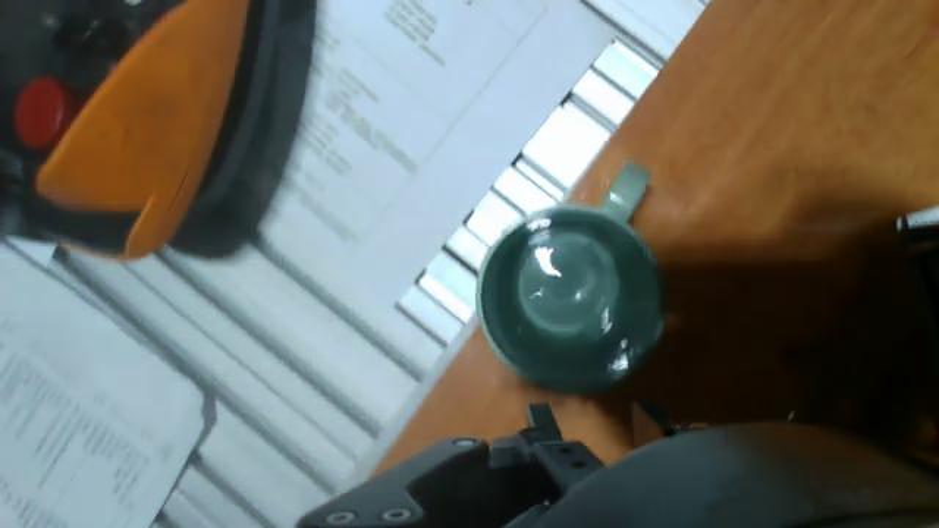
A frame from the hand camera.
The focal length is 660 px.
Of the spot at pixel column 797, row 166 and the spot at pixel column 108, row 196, the spot at pixel column 108, row 196 is higher.
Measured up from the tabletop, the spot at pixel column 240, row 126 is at 5.7 cm.
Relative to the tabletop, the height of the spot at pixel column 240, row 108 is 5.9 cm.
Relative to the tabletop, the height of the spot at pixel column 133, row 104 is 13.0 cm.
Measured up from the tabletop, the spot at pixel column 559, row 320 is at 2.1 cm.
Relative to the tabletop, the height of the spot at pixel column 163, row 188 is 10.9 cm.
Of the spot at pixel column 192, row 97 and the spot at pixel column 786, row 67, the spot at pixel column 786, row 67 is lower.
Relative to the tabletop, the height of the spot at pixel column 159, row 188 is 11.0 cm.
